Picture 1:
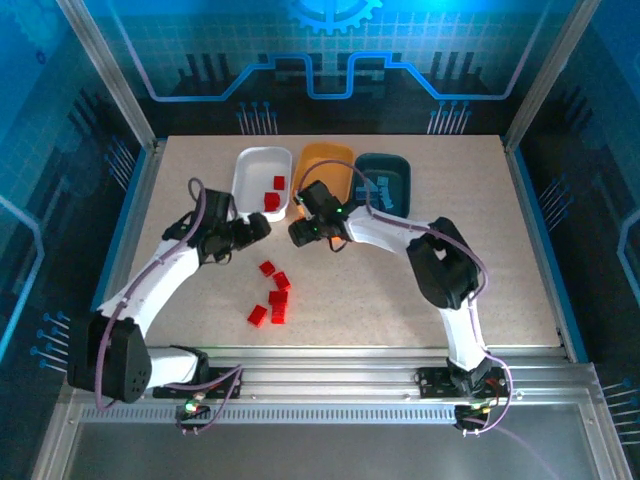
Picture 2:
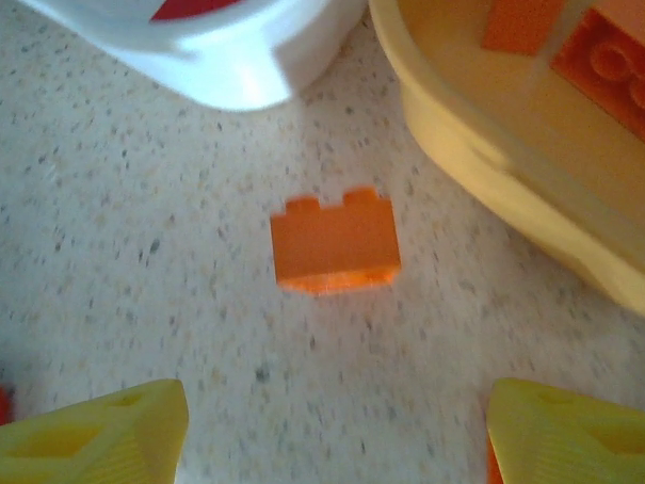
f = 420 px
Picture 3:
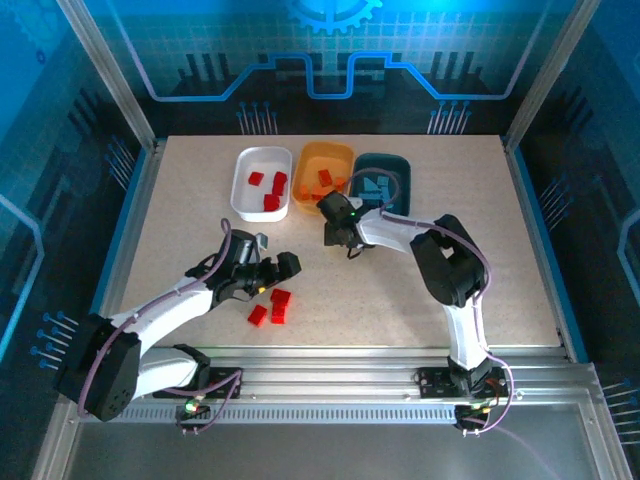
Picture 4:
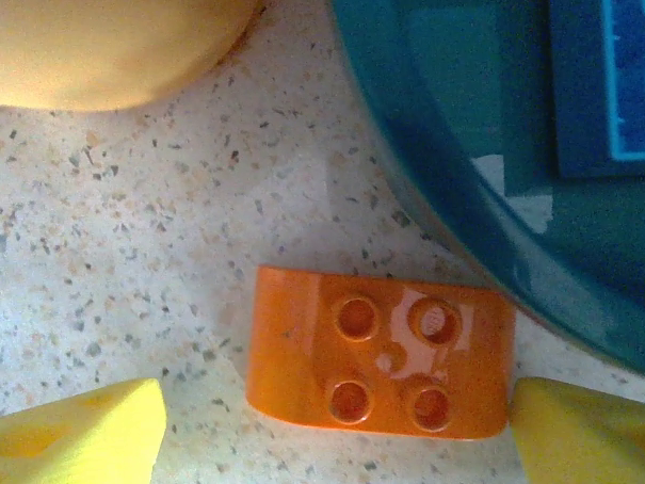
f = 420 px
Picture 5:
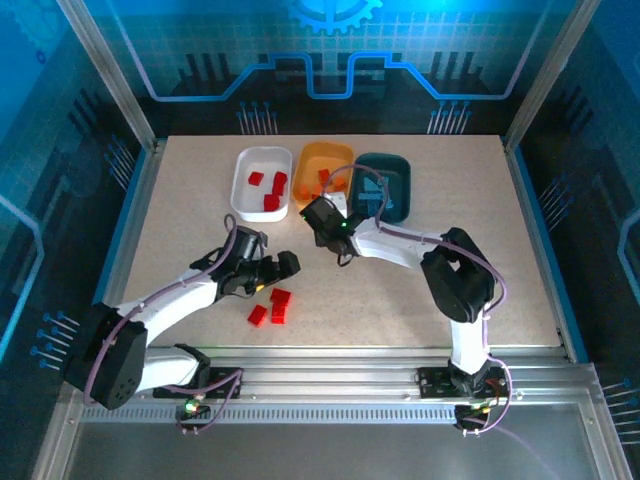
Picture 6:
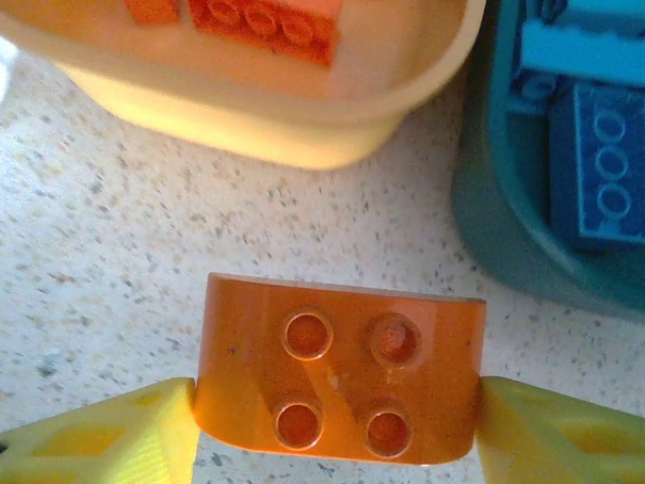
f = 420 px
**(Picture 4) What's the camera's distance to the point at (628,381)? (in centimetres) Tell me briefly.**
The depth is 10.2 cm.

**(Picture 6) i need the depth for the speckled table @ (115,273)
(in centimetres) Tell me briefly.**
The speckled table @ (115,273) sits about 16.6 cm away.

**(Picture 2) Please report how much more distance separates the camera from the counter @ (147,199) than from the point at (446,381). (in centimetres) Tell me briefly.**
Approximately 2.4 cm.

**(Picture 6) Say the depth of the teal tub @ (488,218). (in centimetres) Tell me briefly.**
Approximately 13.3 cm.

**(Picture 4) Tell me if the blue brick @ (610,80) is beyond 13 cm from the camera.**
nope

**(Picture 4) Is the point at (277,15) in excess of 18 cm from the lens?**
nope

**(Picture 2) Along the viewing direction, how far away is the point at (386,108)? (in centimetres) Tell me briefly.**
It's 15.9 cm away.

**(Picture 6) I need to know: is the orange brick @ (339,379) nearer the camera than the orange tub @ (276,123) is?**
yep

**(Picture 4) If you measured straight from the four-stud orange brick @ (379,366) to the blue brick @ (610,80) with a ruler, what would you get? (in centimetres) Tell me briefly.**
It's about 7.2 cm.

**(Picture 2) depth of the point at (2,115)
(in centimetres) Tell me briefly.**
18.0 cm from the camera.

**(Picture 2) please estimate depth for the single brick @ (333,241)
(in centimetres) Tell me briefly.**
Maybe 10.6 cm.

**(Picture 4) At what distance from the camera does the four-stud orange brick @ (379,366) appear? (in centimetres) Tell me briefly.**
The depth is 8.3 cm.

